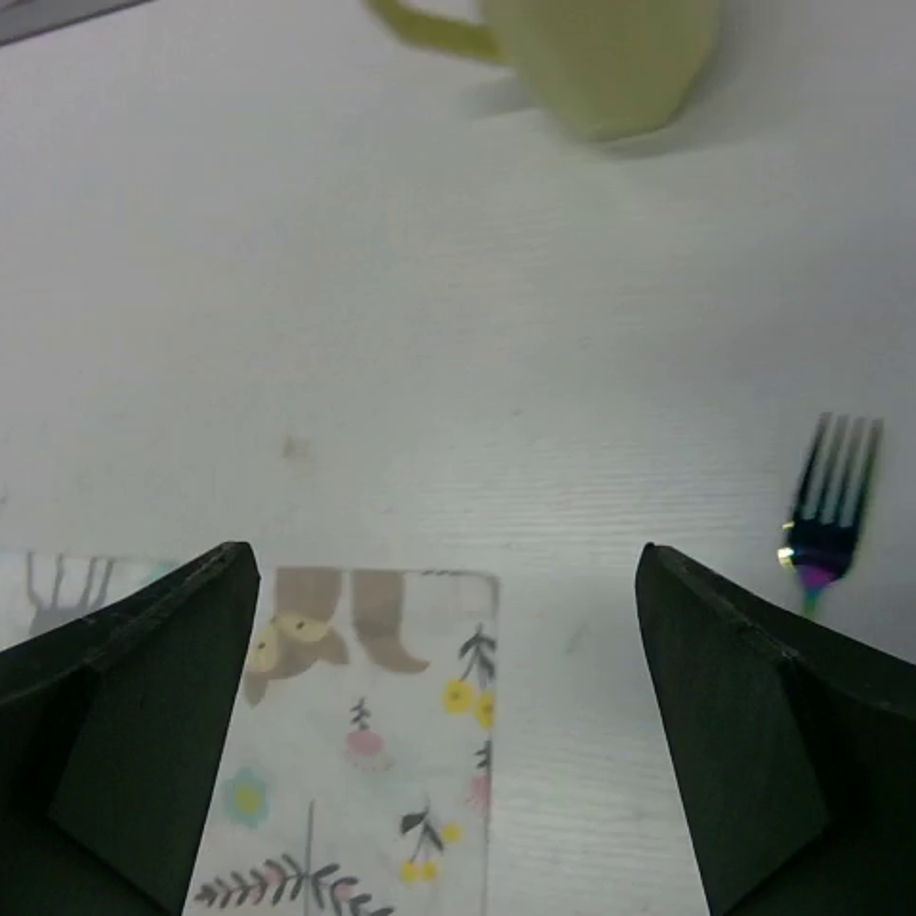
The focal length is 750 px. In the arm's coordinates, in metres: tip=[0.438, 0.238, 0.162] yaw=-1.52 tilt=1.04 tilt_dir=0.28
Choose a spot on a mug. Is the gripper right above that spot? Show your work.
Mug: pixel (611, 65)
Spot straight below the gripper: (596, 562)
Offset right in the image ≈ 0.023 m
Offset up in the image ≈ 0.168 m
Image right, in the arm's axes = (cos(yaw), sin(yaw)) = (cos(-1.52), sin(-1.52)) = (0.051, -0.999)
Image up, in the arm's axes = (-sin(yaw), cos(yaw)) = (0.999, 0.051)
Move = offset right · image right + offset up · image up = 0.023 · (0.051, -0.999) + 0.168 · (0.999, 0.051) = (0.169, -0.014) m
Target = tip + move = (0.438, 0.238) + (0.169, -0.014) = (0.607, 0.224) m
Length of the move = √(0.169² + (-0.014)²) = 0.170 m
Lined up (within 0.02 m)? 0.170 ≥ 0.02, so no
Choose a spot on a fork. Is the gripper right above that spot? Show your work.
Fork: pixel (823, 525)
Spot straight below the gripper: (596, 562)
Offset right in the image ≈ 0.081 m
Offset up in the image ≈ 0.012 m
Image right, in the arm's axes = (cos(yaw), sin(yaw)) = (cos(-1.52), sin(-1.52)) = (0.051, -0.999)
Image up, in the arm's axes = (-sin(yaw), cos(yaw)) = (0.999, 0.051)
Move = offset right · image right + offset up · image up = 0.081 · (0.051, -0.999) + 0.012 · (0.999, 0.051) = (0.016, -0.080) m
Target = tip + move = (0.438, 0.238) + (0.016, -0.080) = (0.454, 0.158) m
Length of the move = √(0.016² + (-0.080)²) = 0.082 m
Lined up (within 0.02 m)? 0.082 ≥ 0.02, so no
